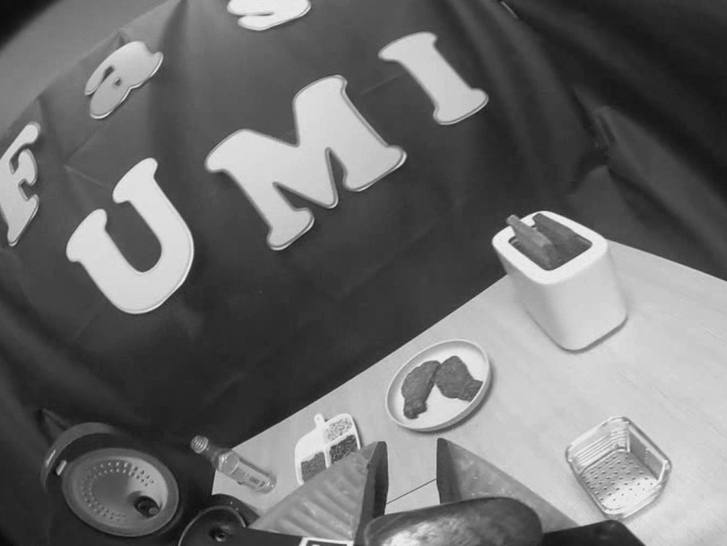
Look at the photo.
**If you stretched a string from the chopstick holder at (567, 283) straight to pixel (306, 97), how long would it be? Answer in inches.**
26.4

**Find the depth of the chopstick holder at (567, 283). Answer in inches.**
15.3

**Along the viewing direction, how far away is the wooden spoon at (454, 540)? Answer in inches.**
1.9

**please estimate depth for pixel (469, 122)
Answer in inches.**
29.3

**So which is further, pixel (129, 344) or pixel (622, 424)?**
pixel (129, 344)

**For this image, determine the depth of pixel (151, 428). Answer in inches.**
29.8

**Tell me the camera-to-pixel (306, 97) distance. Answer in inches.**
26.7

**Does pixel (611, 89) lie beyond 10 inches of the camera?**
Yep.

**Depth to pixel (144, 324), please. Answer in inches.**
28.2

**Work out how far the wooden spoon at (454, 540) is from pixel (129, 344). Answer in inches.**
36.2

